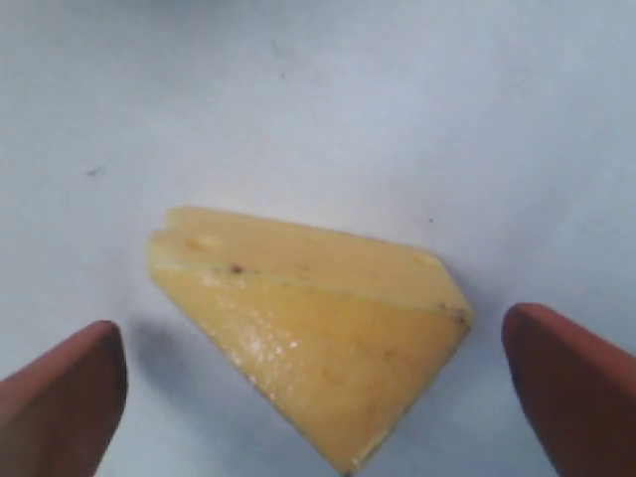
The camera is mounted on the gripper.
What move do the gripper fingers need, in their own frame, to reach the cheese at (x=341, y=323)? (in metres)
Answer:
0.003 to the right / 0.020 up / 0.018 back
